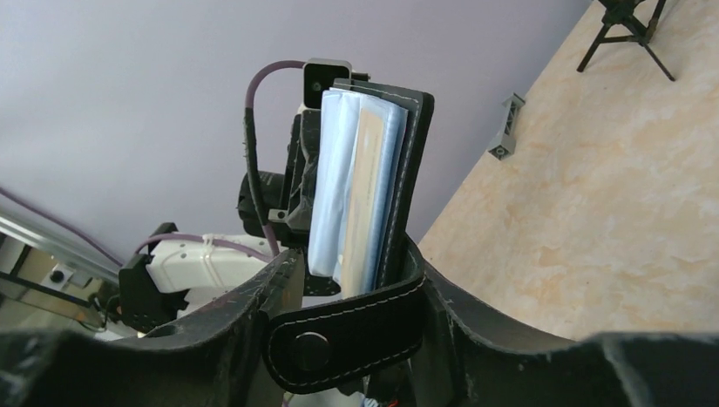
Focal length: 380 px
For this image, determine the depth of the spot at pixel [265, 231]. Measure in inches. Round it. Tell me briefly.
Answer:
Roughly 15 in from the viewpoint.
What's the z-distance of the spot at pixel [693, 122] from the camera (inches)? Round it. Tell me briefly.
Answer:
15 in or so.
I'm trying to tell which is farther from the camera, the spot at pixel [600, 119] or the spot at pixel [382, 172]. Tell me briefly.
Answer:
The spot at pixel [600, 119] is the more distant one.
camera to the spot at pixel [455, 152] distance pls
Measure in inches. Round it. Tell me briefly.
Answer:
I'd say 31 in.
Does the spot at pixel [397, 172] lie beyond 2 in of the camera? Answer yes or no.
Answer:
Yes.
Depth estimate for the spot at pixel [598, 106], please. Measure in inches. Round it. Tell me briefly.
Answer:
I'd say 21 in.
